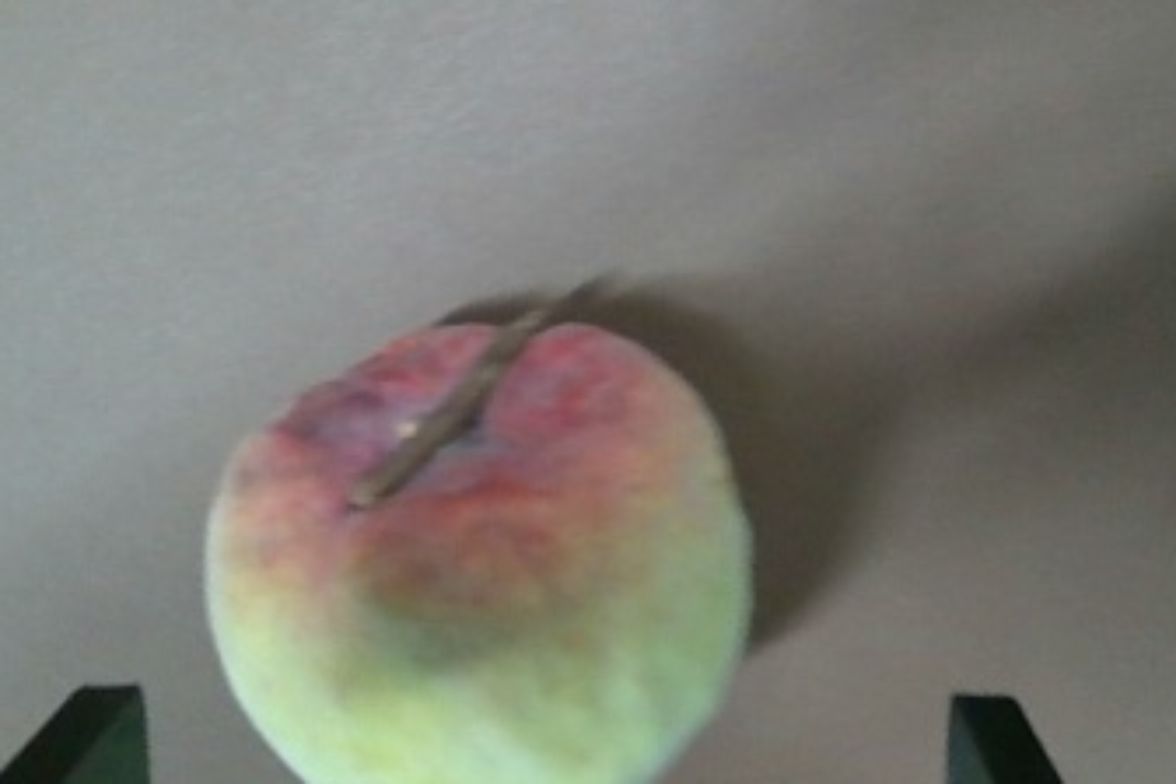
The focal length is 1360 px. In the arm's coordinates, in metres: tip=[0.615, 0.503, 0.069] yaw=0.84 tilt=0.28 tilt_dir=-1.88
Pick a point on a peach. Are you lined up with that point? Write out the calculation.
Peach: at (477, 582)
Where the gripper would land: (591, 668)
Error right in the picture ≈ -0.015 m
Error up in the picture ≈ 0.011 m
Picture right, in the arm's axes = (cos(yaw), sin(yaw)) = (cos(0.84), sin(0.84)) = (0.667, 0.745)
Picture up, in the arm's axes = (-sin(yaw), cos(yaw)) = (-0.745, 0.667)
Move = error right · picture right + error up · picture up = -0.015 · (0.667, 0.745) + 0.011 · (-0.745, 0.667) = (-0.018, -0.004) m
Target = tip + move = (0.615, 0.503) + (-0.018, -0.004) = (0.597, 0.499) m
Distance to move = √((-0.018)² + (-0.004)²) = 0.018 m
Lined up (within 0.02 m)? 0.018 < 0.02, so yes
